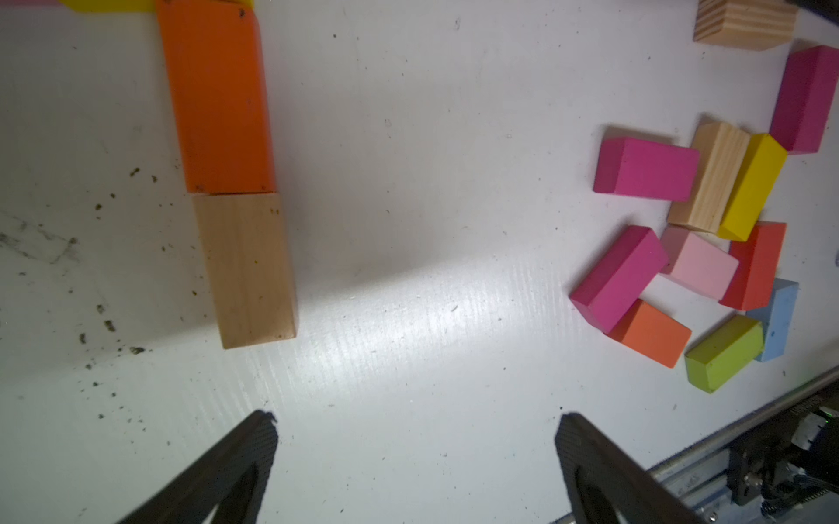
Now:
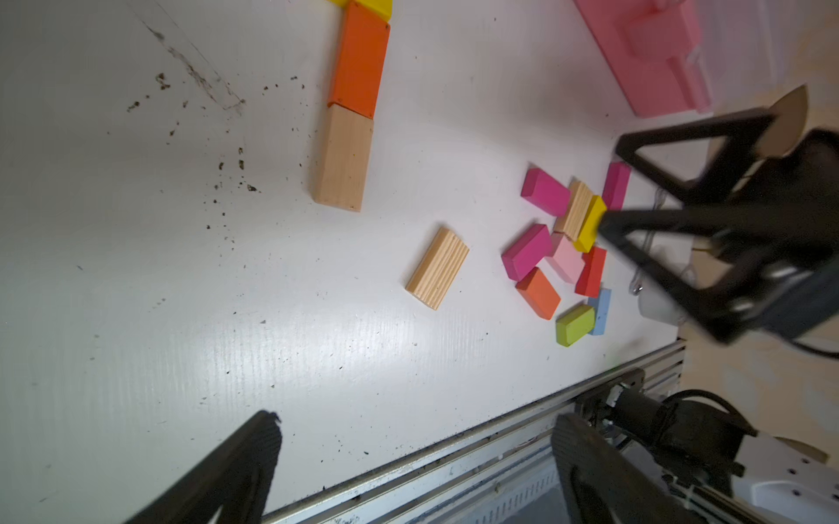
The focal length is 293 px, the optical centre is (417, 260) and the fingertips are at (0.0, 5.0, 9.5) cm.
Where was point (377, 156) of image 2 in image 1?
[313, 231]
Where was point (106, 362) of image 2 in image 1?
out of view
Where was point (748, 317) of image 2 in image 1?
out of view
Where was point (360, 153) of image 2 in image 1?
[266, 254]
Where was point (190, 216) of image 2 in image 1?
[71, 413]
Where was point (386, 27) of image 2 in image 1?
[242, 14]
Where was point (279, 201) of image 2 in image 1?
[183, 352]
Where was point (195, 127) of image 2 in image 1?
[24, 303]
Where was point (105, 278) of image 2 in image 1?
out of view
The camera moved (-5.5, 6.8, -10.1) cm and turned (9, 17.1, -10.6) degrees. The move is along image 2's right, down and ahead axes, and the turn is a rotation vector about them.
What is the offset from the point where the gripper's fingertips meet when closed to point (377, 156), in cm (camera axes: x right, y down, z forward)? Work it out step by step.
Same point in image 1: (313, 231)
Lens distortion: small
Corrected for the turn = (313, 231) rotated by (-9, -17.1, 10.6) degrees = (206, 246)
Disparity in x = 206 - 377 = -171 px
Pixels from centre = 206 - 417 = -211 px
Depth = (focal length × move right - pixels from centre × move ahead) / disparity = (293 × (-5.5) - (-211) × (-10.1)) / (-171) = (-1611.5 - 2131.1) / (-171) = -3742.6 / (-171) = 21.9 cm
Right of the camera ≈ -3.0 cm
Down from the camera ≈ -7.2 cm
Offset = (right, down, depth) - fingertips = (-3.0, -7.2, 21.9) - (0.0, 5.0, 9.5) = (-3.0, -12.2, 12.4) cm
Would closing now pinch that exact spot? no
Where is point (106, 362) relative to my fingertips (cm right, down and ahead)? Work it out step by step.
Same point in image 1: out of view, so can't triangulate
Depth ≈ 15.6 cm
Right of the camera ≈ -16.6 cm
Down from the camera ≈ 5.1 cm
Offset = (right, down, depth) - fingertips = (-16.6, 5.1, 15.6) - (0.0, 5.0, 9.5) = (-16.6, 0.1, 6.1) cm
Would closing now pinch that exact spot? no
